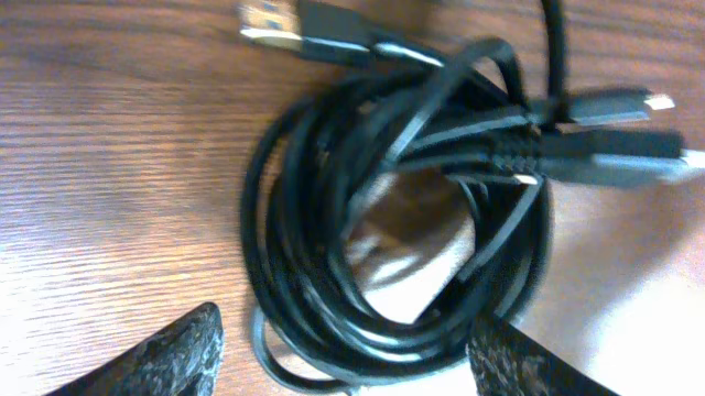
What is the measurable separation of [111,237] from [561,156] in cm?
13.2

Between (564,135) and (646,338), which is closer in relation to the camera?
(564,135)

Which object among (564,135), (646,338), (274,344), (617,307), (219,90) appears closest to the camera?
(564,135)

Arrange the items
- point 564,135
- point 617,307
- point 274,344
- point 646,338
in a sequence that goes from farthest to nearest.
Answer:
point 646,338
point 617,307
point 274,344
point 564,135

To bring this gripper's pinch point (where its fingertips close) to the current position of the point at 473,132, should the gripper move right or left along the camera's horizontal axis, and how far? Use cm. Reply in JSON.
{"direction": "right", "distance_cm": 3.2}

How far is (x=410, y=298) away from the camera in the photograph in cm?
15.8

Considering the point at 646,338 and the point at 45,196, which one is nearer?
the point at 45,196

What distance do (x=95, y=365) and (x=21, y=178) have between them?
0.068 meters

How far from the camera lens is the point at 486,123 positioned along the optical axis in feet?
0.301

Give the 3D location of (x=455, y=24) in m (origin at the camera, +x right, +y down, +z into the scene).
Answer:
(0.036, -0.062, 0.126)

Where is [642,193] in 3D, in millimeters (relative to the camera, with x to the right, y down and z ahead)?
(152, -3, 186)

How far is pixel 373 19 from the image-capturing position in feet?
0.384

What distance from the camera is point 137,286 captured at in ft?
0.392

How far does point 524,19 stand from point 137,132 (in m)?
0.141

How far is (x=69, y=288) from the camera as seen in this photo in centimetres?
11.3

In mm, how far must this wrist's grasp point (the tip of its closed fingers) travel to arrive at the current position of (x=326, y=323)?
9

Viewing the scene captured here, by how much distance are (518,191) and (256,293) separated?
8.4cm

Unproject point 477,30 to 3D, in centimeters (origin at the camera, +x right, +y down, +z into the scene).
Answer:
(4.5, -6.1, 12.9)

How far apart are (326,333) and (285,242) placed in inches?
1.15

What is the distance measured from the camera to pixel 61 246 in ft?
0.356

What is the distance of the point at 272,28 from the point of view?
81mm

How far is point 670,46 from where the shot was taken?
0.161 meters

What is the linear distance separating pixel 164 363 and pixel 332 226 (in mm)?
47

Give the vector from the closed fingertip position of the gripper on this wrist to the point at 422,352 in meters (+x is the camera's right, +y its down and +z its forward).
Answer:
(0.022, 0.014, 0.016)

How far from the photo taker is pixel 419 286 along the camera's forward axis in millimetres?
157

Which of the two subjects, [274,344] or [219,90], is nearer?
[219,90]

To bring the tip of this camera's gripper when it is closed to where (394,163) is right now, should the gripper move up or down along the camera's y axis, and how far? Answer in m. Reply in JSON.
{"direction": "up", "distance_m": 0.043}
